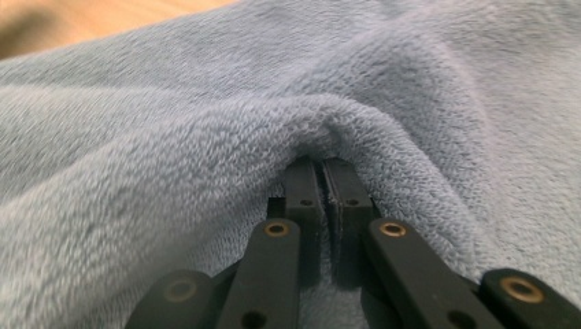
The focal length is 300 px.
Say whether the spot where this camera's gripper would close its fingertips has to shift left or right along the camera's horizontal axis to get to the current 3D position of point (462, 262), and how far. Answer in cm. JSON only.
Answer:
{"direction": "right", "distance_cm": 4.1}

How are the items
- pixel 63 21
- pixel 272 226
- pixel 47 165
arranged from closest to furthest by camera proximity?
1. pixel 272 226
2. pixel 47 165
3. pixel 63 21

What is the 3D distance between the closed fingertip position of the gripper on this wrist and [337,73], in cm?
5.9

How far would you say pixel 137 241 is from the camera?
0.297 feet

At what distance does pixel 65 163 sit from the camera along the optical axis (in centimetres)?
13.7

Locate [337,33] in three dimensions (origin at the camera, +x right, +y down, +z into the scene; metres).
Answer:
(0.029, -0.079, 0.179)

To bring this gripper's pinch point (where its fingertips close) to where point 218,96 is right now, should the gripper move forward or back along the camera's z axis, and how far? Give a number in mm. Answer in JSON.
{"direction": "forward", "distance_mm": 49}

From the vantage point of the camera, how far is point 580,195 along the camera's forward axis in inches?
4.63

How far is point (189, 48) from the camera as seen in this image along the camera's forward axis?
0.584 ft

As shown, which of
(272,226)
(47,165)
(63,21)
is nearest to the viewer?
(272,226)

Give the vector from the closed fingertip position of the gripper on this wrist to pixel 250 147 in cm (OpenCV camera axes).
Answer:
(-2.1, -1.2, -1.9)

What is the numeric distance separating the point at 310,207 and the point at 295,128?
32 mm

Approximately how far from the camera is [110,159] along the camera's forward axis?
96 millimetres

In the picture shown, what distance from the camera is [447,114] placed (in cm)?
13.0

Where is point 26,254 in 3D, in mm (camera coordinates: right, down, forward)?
(-80, 27, 90)

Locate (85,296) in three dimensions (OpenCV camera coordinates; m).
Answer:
(-0.060, 0.039, 0.087)

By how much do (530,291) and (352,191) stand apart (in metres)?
0.045

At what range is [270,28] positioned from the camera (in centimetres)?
18.3

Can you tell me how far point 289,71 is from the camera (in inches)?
6.60

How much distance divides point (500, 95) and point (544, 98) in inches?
0.78

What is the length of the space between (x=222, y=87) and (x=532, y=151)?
0.159 meters

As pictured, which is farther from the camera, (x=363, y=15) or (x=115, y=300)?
(x=363, y=15)

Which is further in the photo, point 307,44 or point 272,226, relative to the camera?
point 307,44

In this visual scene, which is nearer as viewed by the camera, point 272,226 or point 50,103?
point 272,226

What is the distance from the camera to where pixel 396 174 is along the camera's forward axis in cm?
9.6

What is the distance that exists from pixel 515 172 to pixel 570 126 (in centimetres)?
3.9

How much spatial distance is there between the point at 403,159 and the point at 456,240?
2.9 centimetres
